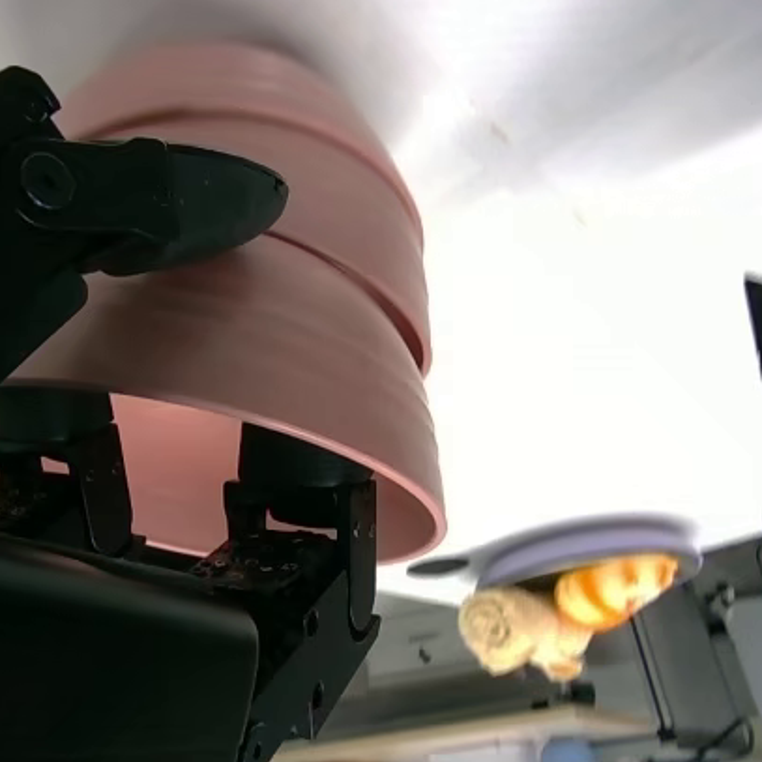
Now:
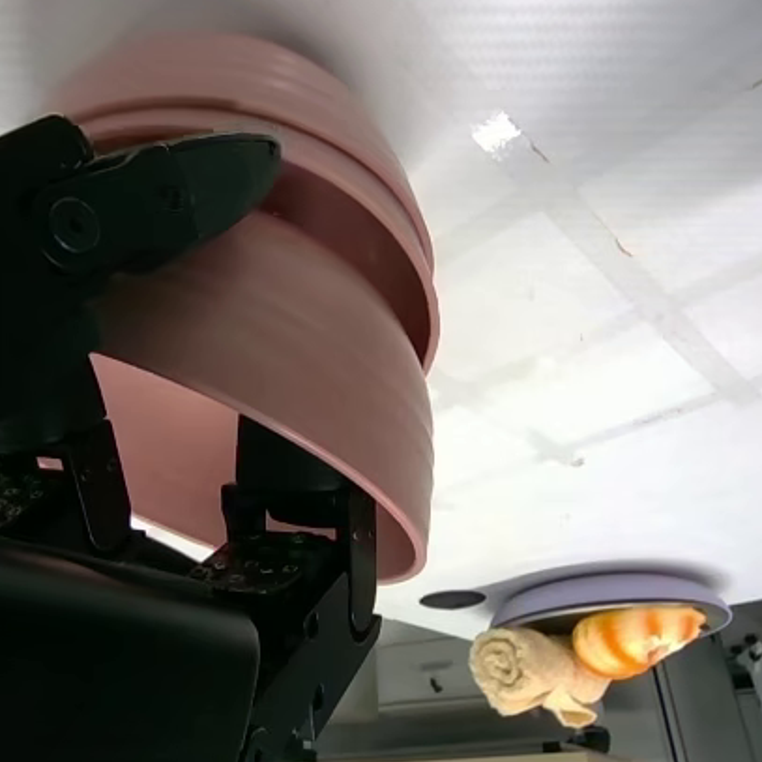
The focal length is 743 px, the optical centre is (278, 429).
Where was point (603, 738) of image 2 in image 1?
[589, 693]
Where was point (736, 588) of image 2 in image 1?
[705, 535]
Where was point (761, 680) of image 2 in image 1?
[733, 626]
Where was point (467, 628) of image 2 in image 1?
[454, 592]
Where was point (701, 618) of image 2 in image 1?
[674, 566]
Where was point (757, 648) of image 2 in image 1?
[728, 595]
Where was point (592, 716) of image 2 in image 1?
[577, 668]
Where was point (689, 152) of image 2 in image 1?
[636, 125]
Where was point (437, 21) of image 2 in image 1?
[398, 16]
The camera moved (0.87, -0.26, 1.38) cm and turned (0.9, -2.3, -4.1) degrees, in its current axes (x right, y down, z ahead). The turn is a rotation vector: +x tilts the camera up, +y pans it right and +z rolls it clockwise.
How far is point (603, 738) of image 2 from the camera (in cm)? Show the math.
In image 1: (589, 693)
Lens distortion: small
Without the rotation = (589, 693) rotated by (-0.9, 2.3, 4.1) degrees = (606, 734)
Parallax in y = 734 - 738 = -4 px, too small to triangulate
Estimated depth ≈ 146.0 cm
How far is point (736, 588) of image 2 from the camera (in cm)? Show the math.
In image 1: (705, 535)
Lens distortion: small
Without the rotation = (705, 535) rotated by (-0.9, 2.3, 4.1) degrees = (737, 582)
Parallax in y = 582 - 588 = -6 px, too small to triangulate
Estimated depth ≈ 57.6 cm
